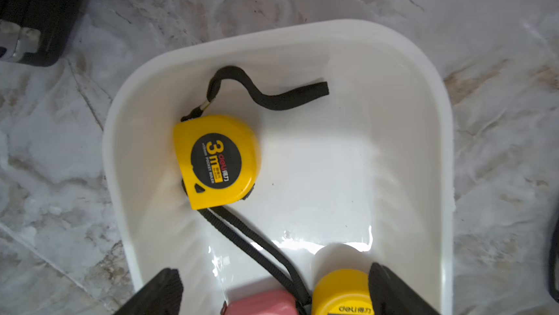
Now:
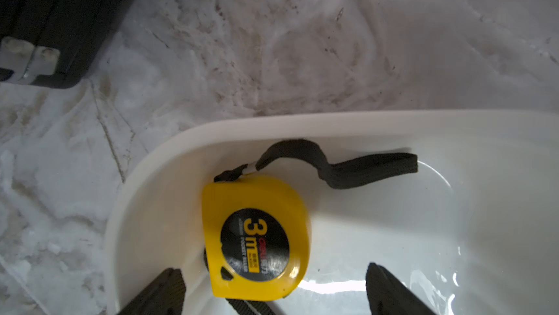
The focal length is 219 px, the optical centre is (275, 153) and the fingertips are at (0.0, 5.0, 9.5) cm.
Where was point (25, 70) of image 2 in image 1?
[14, 49]
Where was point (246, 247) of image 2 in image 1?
[211, 164]
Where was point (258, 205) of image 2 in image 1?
[215, 130]
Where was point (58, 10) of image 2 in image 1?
out of view
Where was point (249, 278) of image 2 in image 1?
[216, 187]
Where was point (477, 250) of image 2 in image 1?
[377, 144]
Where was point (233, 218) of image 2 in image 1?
[198, 144]
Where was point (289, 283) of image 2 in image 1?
[246, 184]
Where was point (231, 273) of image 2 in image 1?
[203, 186]
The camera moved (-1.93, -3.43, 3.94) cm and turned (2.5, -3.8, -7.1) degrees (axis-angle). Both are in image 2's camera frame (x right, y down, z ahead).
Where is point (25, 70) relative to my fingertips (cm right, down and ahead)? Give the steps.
In image 1: (14, 49)
Lens distortion: small
With the camera's turn undone = (14, 49) rotated by (-2.5, 3.8, 7.1) degrees = (64, 40)
Disparity in x = 64 - 25 = 39 px
Pixels from centre = 64 - 275 = -211 px
Depth = (focal length · move right - pixels from centre · move ahead) / disparity = (219 · (-1.93) - (-211) · 3.94) / 39 = (-422.67 - (-831.34)) / 39 = 408.67 / 39 = 10.5 cm
Right of the camera ≈ -12.0 cm
Down from the camera ≈ -3.8 cm
Offset = (right, down, depth) - fingertips = (-12.0, -3.8, 10.5) - (0.0, 5.0, 9.5) = (-12.0, -8.8, 1.0) cm
Between the fingers? no
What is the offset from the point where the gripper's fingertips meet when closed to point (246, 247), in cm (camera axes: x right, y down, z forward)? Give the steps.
In image 1: (211, 164)
Lens distortion: small
With the camera's turn undone = (211, 164) rotated by (-2.5, 3.8, 7.1) degrees = (225, 166)
Disparity in y = 166 - 247 = -81 px
Pixels from centre = 166 - 153 = 13 px
Depth = (focal length · move down - pixels from centre · move ahead) / disparity = (219 · (-3.43) - 13 · 3.94) / (-81) = (-751.17 - 51.22) / (-81) = -802.39 / (-81) = 9.9 cm
Right of the camera ≈ -1.3 cm
Down from the camera ≈ 3.9 cm
Offset = (right, down, depth) - fingertips = (-1.3, 3.9, 9.9) - (0.0, 5.0, 9.5) = (-1.3, -1.1, 0.4) cm
Between the fingers? maybe
